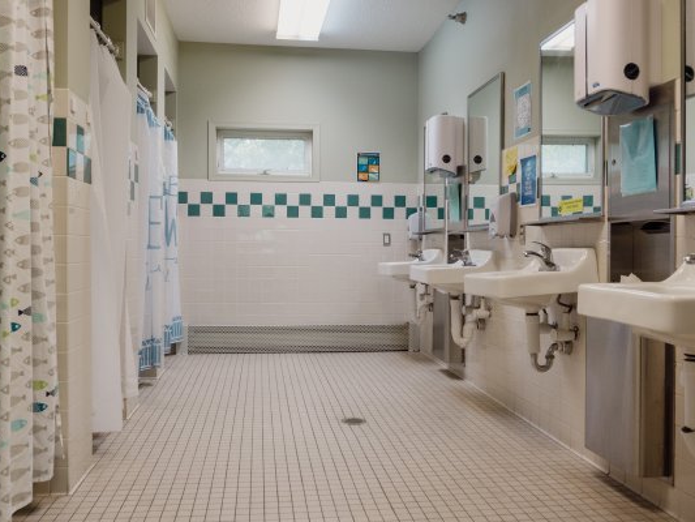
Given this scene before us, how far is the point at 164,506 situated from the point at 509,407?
2014 mm

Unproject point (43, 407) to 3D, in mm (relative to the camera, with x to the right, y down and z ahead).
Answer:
(-1011, 488, 2041)

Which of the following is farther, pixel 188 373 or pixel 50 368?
pixel 188 373

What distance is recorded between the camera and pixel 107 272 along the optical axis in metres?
2.54

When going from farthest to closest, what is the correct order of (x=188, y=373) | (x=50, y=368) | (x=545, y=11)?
(x=188, y=373)
(x=545, y=11)
(x=50, y=368)

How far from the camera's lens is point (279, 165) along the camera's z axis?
5.40 metres

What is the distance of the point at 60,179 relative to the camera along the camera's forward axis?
2146mm

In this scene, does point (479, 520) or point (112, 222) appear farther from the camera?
point (112, 222)

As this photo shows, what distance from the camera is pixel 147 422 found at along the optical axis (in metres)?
3.14

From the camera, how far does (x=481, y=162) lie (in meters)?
3.84

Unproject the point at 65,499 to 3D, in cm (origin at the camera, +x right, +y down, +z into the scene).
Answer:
(-100, 85, 218)

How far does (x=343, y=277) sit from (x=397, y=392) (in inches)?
64.8

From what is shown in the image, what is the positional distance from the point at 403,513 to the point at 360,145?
12.3 feet

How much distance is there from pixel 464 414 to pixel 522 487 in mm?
995

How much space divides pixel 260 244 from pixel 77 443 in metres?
3.05

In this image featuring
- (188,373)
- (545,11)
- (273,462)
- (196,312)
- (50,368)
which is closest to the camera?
(50,368)

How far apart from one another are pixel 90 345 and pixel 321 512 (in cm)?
110

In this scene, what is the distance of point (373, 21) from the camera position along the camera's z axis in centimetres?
468

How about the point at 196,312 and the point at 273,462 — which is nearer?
the point at 273,462

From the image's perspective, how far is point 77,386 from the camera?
2.28 m

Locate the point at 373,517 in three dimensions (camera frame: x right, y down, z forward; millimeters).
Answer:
(87, 859, 2078)

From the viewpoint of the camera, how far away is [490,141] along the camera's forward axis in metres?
3.70

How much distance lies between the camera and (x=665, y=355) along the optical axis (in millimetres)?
2144
